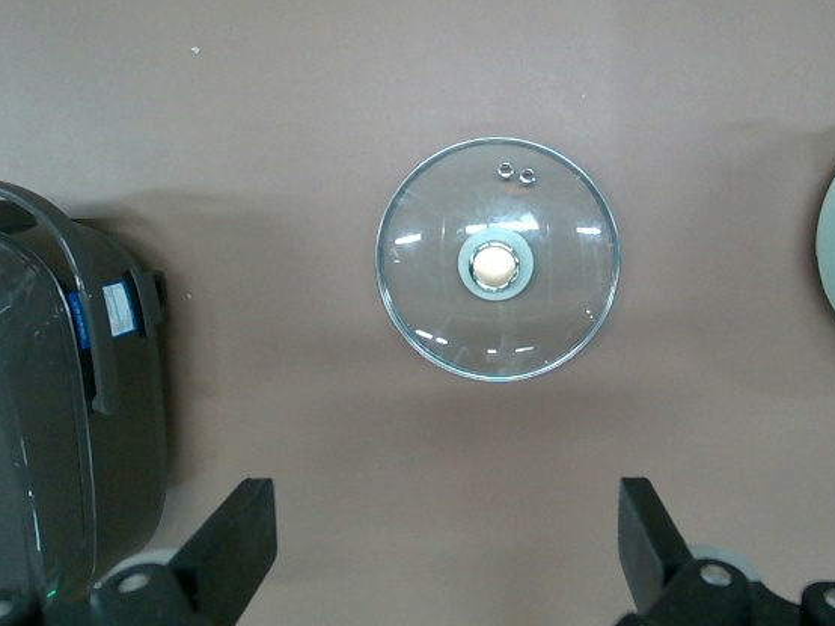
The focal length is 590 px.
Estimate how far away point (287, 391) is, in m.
0.599
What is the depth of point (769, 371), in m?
0.574
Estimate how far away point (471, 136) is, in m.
0.562
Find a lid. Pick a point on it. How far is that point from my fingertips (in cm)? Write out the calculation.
Where the fingertips would meet: at (448, 491), depth ≈ 16.4 cm
Lid: at (499, 237), depth ≈ 53.8 cm
Forward = object depth − fingertip depth = 53.8 − 16.4 = 37.4 cm
Right of the fingertips ≈ 2.3 cm
Down from the fingertips ≈ -9.3 cm
Straight-line distance = √(forward² + right² + down²) = √(37.4² + 2.3² + (-9.3)²) = 38.6 cm
